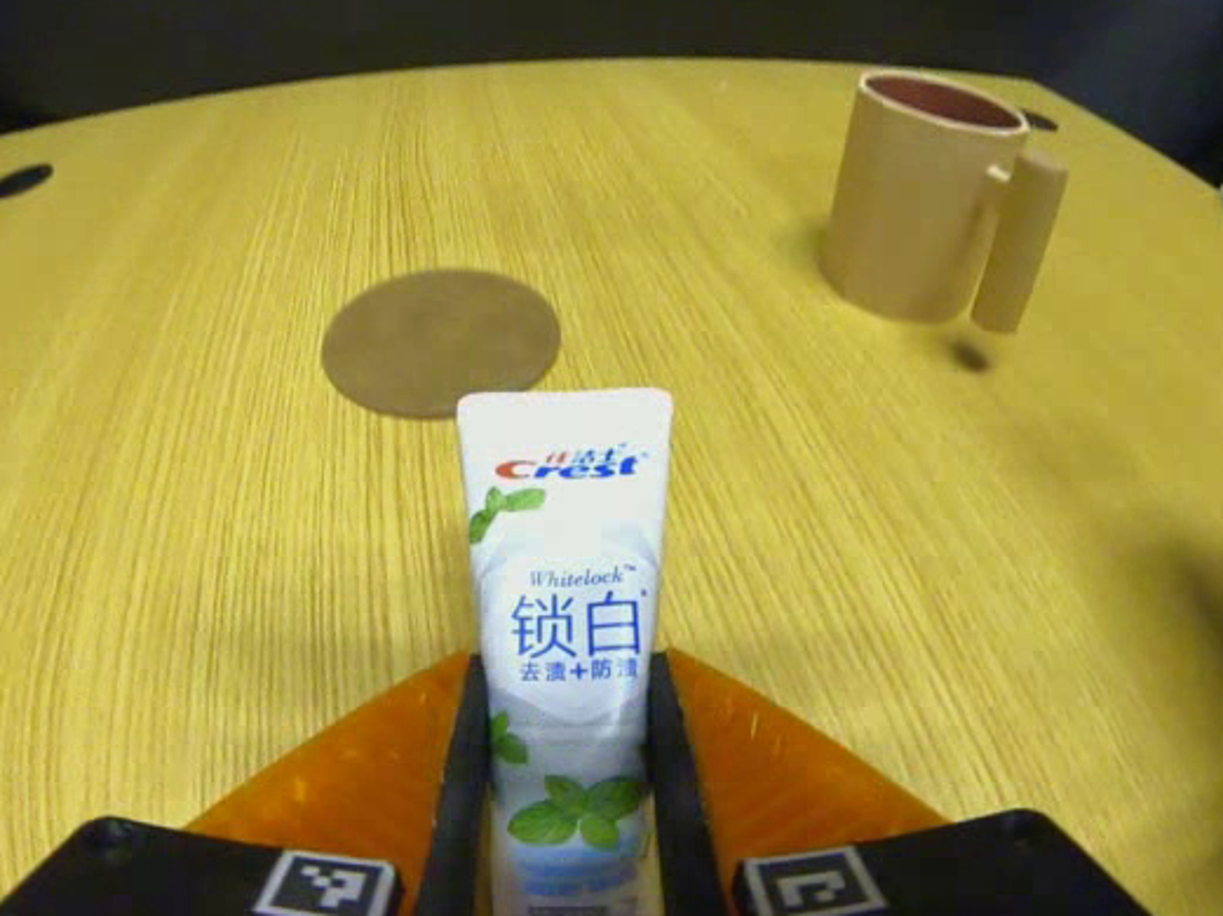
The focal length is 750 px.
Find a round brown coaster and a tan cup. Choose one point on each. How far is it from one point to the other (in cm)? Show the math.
Round brown coaster: at (442, 334), depth ≈ 31.3 cm
Tan cup: at (951, 189), depth ≈ 27.0 cm
Difference in the image plane ≈ 21.9 cm
Depth difference = 31.3 - 27.0 = 4.3 cm
Total distance = √(difference in the image plane² + depth difference²) = √(21.9² + 4.3²) = 22.3 cm
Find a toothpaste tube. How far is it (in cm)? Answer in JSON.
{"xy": [555, 447], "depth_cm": 11.8}
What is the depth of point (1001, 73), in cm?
68.6
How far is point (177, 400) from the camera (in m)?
0.28
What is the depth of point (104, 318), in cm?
31.7
